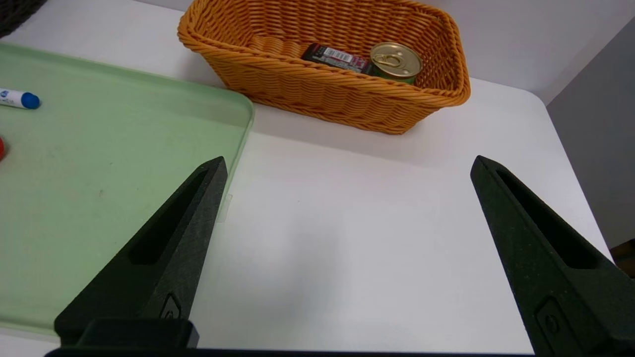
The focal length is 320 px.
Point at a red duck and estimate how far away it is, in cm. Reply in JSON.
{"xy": [1, 149], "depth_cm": 28.2}
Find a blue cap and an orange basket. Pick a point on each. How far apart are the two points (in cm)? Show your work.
Blue cap: at (31, 101), depth ≈ 31.5 cm
Orange basket: at (322, 94), depth ≈ 33.9 cm
Offset in the image plane ≈ 28.8 cm
Depth offset = 33.9 − 31.5 = 2.4 cm
Total distance = √(offset in the image plane² + depth offset²) = √(28.8² + 2.4²) = 28.9 cm
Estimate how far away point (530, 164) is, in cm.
40.0
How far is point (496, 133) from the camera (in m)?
0.42
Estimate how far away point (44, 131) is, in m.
0.31
